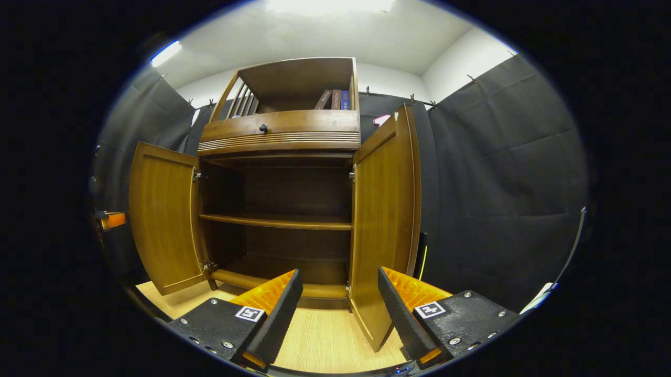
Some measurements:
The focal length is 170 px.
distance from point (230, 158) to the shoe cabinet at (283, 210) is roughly 41.1 cm
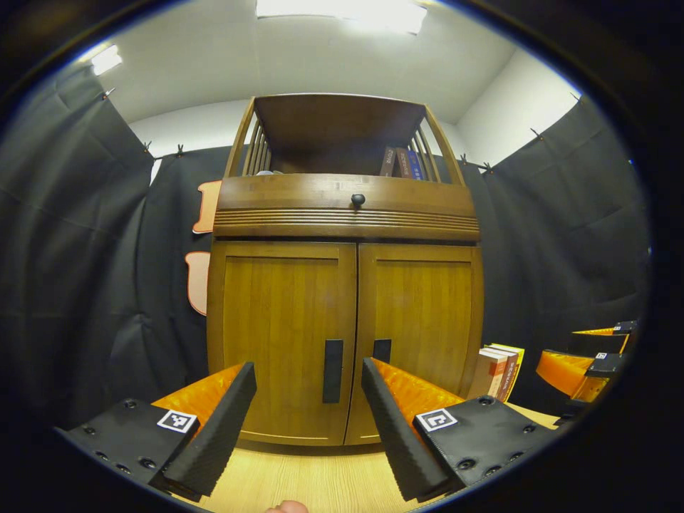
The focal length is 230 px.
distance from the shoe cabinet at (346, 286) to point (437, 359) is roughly 26.3 cm
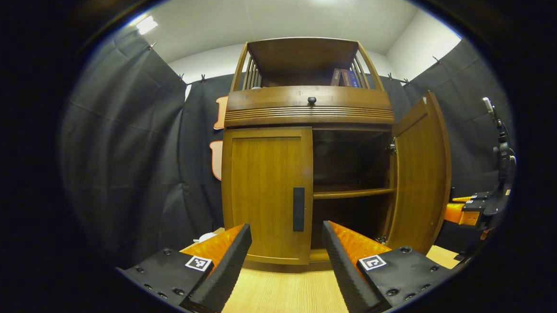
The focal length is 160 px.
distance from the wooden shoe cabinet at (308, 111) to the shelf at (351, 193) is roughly 30.6 cm
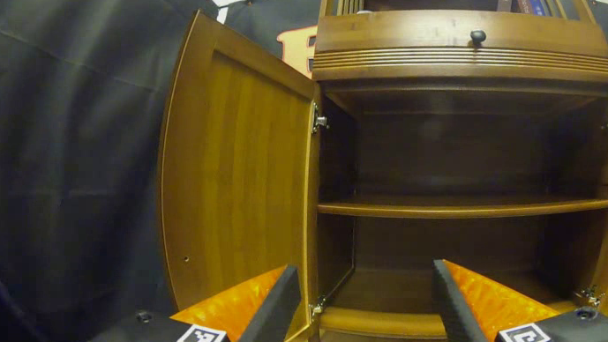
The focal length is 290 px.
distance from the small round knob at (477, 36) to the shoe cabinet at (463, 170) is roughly 46.0 cm
